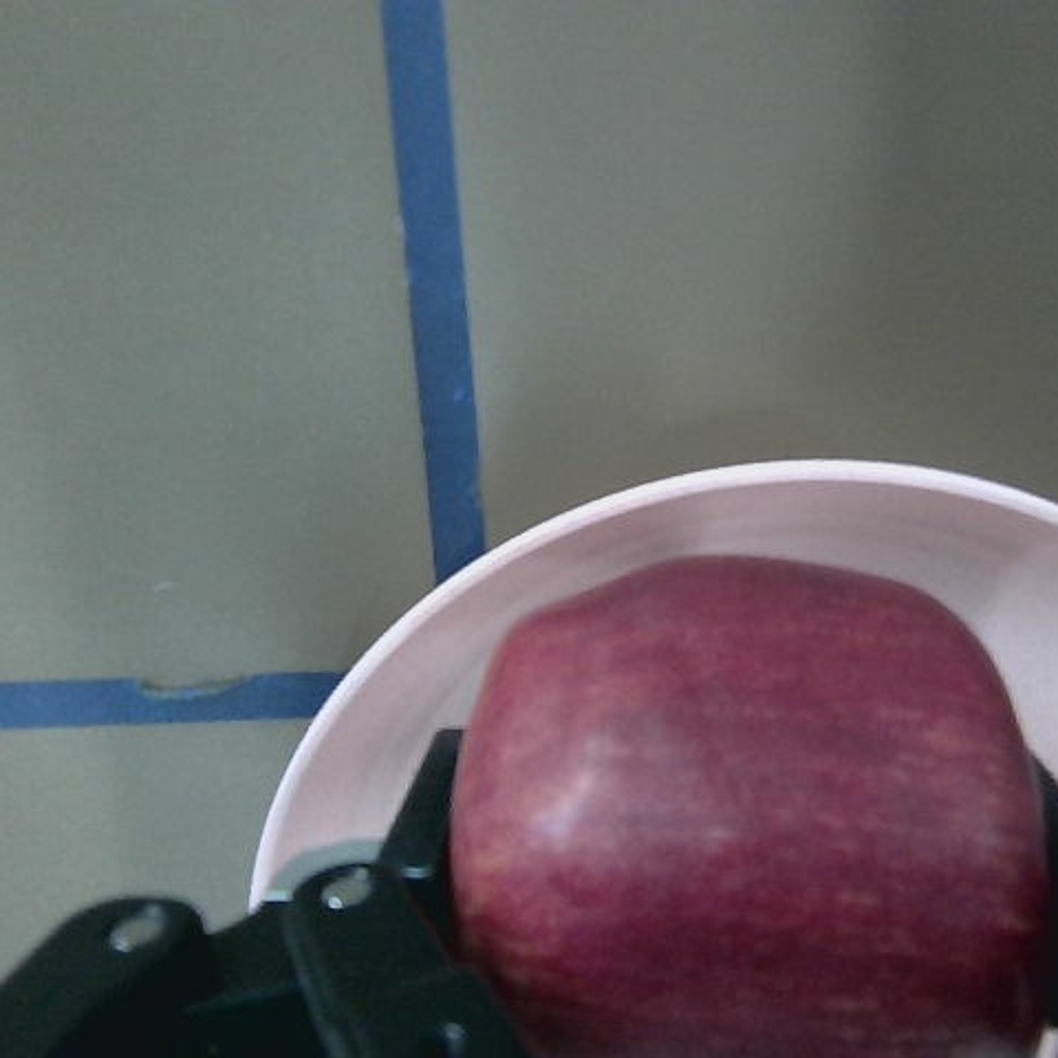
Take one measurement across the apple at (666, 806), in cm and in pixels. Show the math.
Real span ≈ 6.7 cm
Endpoints: (452, 806), (1039, 806)
Span in pixels = 1039 − 452 = 587 px
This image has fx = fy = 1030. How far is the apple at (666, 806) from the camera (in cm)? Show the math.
Depth = focal length × real span ÷ span in pixels = 1030 × 6.7 ÷ 587 = 11.8 cm
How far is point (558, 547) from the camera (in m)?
0.16
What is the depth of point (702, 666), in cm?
12.0
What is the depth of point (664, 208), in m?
0.17
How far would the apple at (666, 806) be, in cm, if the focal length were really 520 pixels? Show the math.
Depth = focal length × real span ÷ span in pixels = 520 × 6.7 ÷ 587 = 5.9 cm
